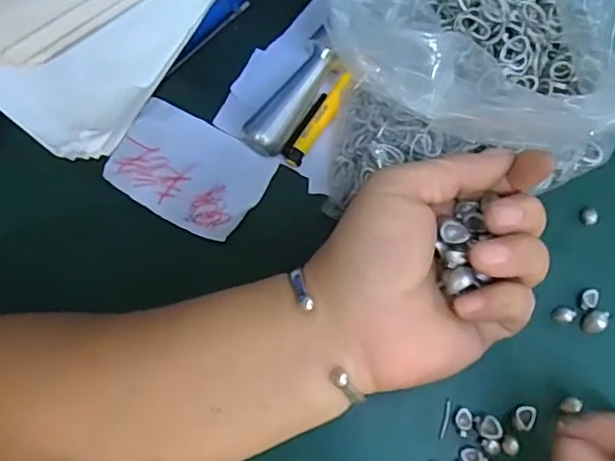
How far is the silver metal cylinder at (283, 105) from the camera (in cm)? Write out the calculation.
Edge pixels: (334, 54), (252, 149)
Actual span ≈ 6.3 cm
Apparent span = √((334 − 252)² + (149 − 54)²) = 125 px
Focal length ≈ 580 px
Distance from the camera = focal length × actual span / apparent span = 580 × 6.3 / 125 = 29.2 cm
